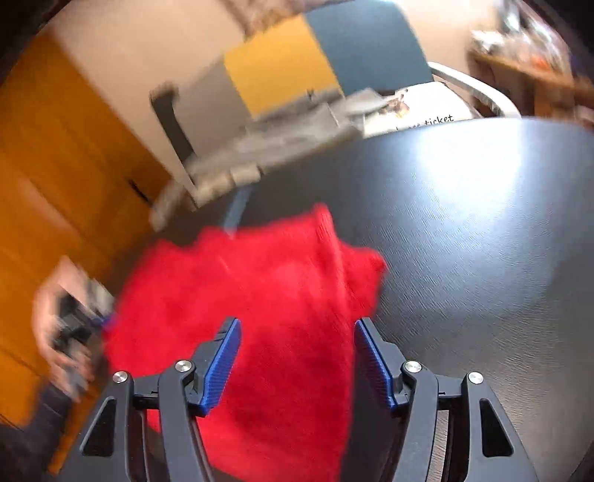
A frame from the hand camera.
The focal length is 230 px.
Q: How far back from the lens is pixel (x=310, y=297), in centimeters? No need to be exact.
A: Around 20 centimeters.
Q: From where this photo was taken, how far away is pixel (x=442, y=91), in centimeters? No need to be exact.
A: 46 centimeters or so.
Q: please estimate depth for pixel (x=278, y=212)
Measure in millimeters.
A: I'd estimate 341 millimeters.
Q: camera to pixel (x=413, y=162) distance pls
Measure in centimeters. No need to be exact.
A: It's roughly 27 centimeters from the lens.
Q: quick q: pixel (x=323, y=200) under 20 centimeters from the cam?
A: No.
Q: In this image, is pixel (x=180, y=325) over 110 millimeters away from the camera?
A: Yes.
